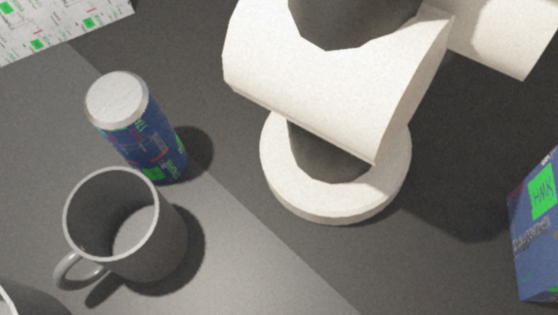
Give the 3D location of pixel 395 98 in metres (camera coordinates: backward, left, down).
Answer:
(-0.300, -0.065, -0.033)

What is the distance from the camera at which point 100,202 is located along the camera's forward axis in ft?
1.53

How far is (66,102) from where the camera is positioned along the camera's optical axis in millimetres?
574

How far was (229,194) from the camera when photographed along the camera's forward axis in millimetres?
516

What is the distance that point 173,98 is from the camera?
567mm

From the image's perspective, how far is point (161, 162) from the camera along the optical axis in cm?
48.0

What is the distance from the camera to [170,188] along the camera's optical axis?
52.4 centimetres

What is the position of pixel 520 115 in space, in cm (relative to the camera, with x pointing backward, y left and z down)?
(-52.7, -23.6, -4.1)

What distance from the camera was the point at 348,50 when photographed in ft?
1.01

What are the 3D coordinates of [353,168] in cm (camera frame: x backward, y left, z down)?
(-44.6, -6.2, 0.9)

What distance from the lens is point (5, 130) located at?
22.32 inches

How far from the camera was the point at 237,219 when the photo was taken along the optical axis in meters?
0.51
